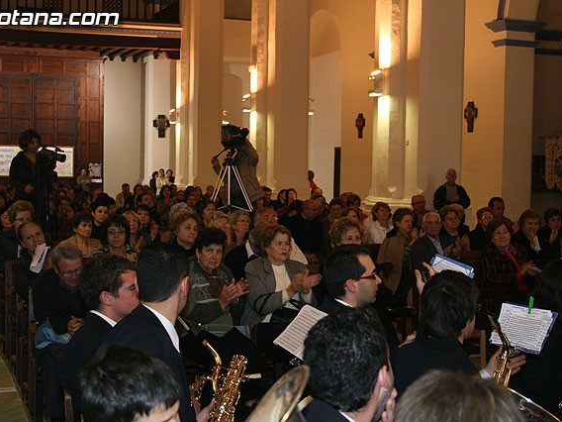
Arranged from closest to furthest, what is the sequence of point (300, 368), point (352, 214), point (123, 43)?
point (300, 368) < point (352, 214) < point (123, 43)

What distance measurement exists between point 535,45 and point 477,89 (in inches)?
56.5

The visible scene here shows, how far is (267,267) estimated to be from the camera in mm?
6009

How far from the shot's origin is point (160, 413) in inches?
80.4

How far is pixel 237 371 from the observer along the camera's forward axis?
3772 mm

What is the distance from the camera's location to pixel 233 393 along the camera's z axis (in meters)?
3.65

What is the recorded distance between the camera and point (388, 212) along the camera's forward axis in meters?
10.2

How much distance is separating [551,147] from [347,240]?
10053 millimetres

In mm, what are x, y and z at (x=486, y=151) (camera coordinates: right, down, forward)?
(4118, -1201, 15396)

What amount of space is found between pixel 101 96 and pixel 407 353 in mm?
24786

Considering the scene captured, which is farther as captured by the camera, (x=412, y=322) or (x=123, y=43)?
(x=123, y=43)

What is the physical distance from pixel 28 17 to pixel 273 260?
62.0 ft

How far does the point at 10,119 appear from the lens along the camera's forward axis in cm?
2591

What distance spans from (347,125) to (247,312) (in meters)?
15.0

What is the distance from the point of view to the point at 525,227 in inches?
354

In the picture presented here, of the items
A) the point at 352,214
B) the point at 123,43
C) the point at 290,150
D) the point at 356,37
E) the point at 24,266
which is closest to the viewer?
the point at 24,266

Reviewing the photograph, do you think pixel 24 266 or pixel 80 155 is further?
pixel 80 155

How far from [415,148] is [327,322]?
8.59m

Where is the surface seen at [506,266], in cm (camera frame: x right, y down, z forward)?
(213, 53, 727)

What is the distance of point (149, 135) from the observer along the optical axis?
27894 millimetres

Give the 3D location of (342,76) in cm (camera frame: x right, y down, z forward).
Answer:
(167, -363, 2080)

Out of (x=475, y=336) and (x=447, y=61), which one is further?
(x=447, y=61)

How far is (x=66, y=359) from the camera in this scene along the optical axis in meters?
3.96
